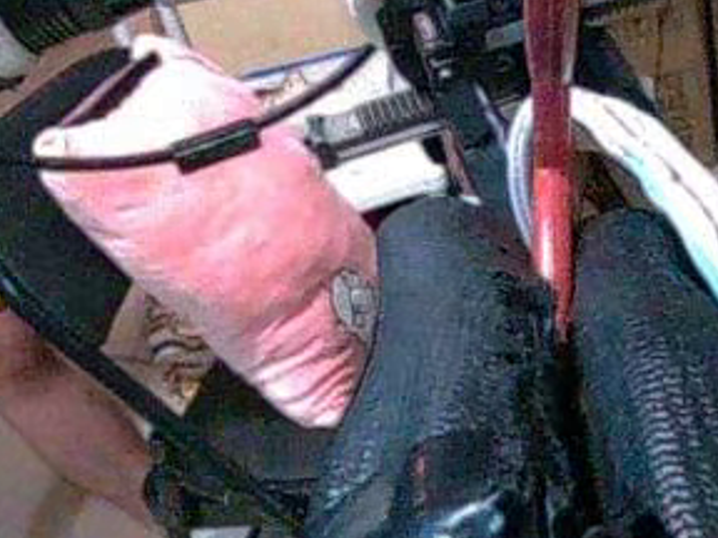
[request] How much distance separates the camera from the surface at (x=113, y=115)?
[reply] 84.1cm
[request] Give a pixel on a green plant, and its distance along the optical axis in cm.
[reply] I can't see the green plant here.
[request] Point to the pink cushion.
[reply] (x=228, y=235)
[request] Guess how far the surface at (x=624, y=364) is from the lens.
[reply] 6.8cm
